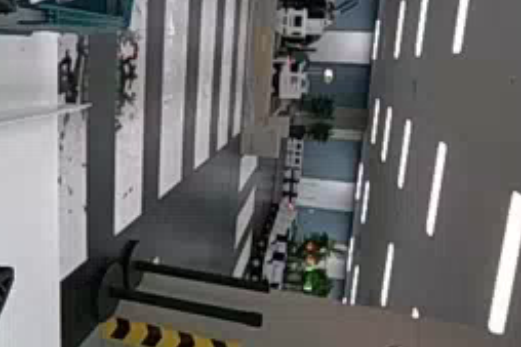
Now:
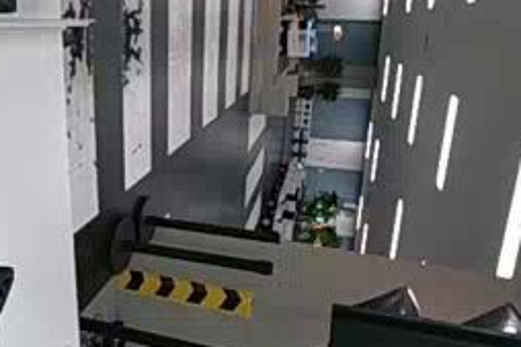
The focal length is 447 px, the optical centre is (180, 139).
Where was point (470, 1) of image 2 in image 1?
[456, 51]
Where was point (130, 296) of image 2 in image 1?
[115, 346]
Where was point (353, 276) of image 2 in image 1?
[344, 329]
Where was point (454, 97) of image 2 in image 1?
[442, 144]
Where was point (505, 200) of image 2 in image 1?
[495, 249]
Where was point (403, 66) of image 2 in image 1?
[392, 110]
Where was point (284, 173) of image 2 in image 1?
[274, 213]
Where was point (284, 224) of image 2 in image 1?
[274, 266]
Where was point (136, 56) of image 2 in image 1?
[130, 101]
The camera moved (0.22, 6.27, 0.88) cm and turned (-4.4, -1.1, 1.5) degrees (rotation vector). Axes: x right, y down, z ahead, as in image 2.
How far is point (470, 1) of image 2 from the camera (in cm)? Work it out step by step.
In image 1: (456, 51)
Lens distortion: small
Corrected for the turn = (456, 51) rotated by (4.4, 1.1, -1.5) degrees = (471, 6)
Shift in y = 6 − 1 = 5 px, too small to triangulate
Estimated depth ≈ 536.9 cm
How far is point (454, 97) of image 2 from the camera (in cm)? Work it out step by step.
In image 1: (442, 144)
Lens distortion: small
Corrected for the turn = (442, 144) rotated by (4.4, 1.1, -1.5) degrees = (454, 102)
Shift in y = 102 − 97 = 5 px, too small to triangulate
Estimated depth ≈ 565.8 cm
